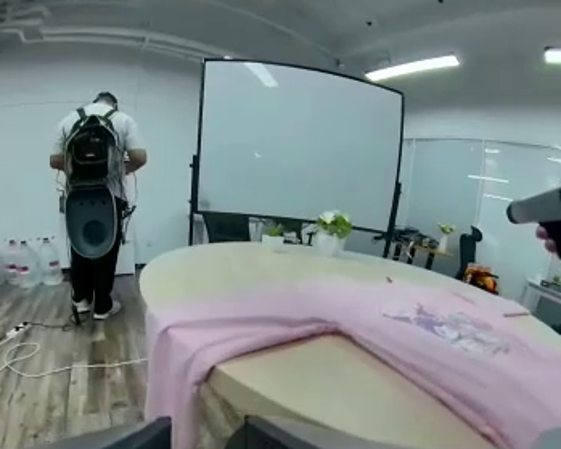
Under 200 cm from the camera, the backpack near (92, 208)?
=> yes
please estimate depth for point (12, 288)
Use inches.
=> About 59.3 in from the camera.
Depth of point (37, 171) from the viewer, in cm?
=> Approximately 195.9 cm.
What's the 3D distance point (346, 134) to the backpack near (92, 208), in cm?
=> I get 154.9 cm.
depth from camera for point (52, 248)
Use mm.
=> 1941 mm, roughly.
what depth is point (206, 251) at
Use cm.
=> Depth: 63.5 cm.
